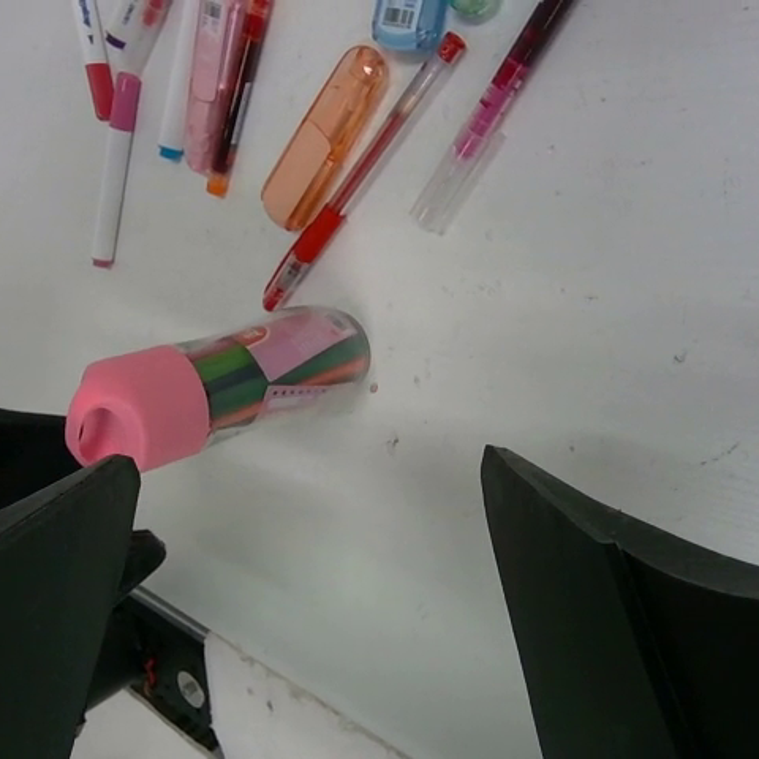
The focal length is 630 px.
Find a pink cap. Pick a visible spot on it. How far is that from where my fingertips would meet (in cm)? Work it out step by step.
Where the fingertips would meet: pixel (308, 465), depth ≈ 14.9 cm
Pink cap: pixel (139, 407), depth ≈ 20.1 cm
Ahead = object depth − fingertip depth = 20.1 − 14.9 = 5.2 cm
Right of the fingertips ≈ -5.6 cm
Down from the fingertips ≈ -1.2 cm
Total distance = √(ahead² + right² + down²) = √(5.2² + (-5.6)² + (-1.2)²) = 7.7 cm
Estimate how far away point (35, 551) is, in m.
0.099
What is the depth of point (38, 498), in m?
0.112
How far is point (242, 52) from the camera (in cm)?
28.3
